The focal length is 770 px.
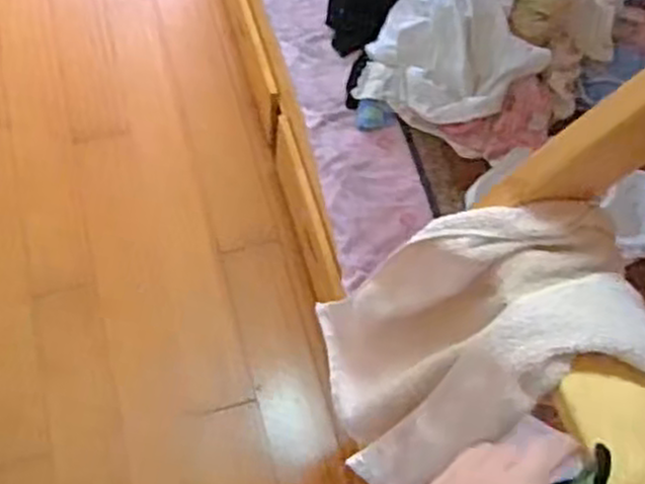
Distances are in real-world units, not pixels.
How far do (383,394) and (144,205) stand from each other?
87.2 centimetres

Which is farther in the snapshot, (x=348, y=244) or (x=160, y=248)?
(x=160, y=248)

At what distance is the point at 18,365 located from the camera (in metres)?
1.37

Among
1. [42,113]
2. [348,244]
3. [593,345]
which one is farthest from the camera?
[42,113]

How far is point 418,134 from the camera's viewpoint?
4.482ft

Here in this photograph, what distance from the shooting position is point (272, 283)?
1.52 metres

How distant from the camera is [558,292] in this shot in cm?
55.6

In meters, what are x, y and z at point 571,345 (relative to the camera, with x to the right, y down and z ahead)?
(0.171, 0.071, 0.544)

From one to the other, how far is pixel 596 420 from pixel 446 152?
85.6 cm

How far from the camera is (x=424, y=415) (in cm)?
69.0

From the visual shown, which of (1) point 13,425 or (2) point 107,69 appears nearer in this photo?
(1) point 13,425

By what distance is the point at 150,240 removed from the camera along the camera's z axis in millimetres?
1453

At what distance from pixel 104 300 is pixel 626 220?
2.981ft

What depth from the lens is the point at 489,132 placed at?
1.29 meters

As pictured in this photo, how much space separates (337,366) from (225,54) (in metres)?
1.01

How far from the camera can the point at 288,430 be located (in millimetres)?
1404

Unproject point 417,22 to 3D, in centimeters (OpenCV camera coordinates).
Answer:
(16.0, -36.9, 127.1)

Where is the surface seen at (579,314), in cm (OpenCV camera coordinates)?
(17.9, 5.0, 54.9)

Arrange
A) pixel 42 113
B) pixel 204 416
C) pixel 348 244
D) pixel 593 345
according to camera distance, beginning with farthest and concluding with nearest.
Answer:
pixel 42 113 > pixel 204 416 > pixel 348 244 > pixel 593 345

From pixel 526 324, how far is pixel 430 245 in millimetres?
102

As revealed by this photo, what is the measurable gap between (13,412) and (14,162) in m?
0.50

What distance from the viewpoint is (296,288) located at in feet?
5.05

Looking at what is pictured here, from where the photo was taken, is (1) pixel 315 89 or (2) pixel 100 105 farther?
(2) pixel 100 105
